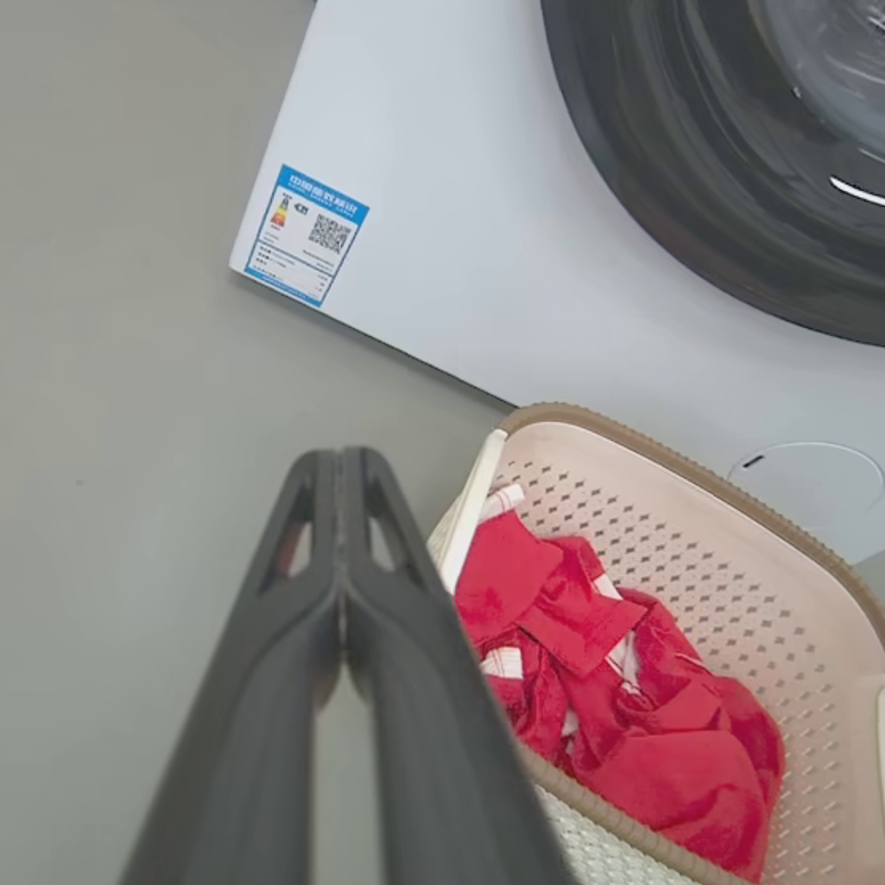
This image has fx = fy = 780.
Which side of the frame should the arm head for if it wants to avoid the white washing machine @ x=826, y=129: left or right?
left

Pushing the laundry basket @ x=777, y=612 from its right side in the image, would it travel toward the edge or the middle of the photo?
the middle

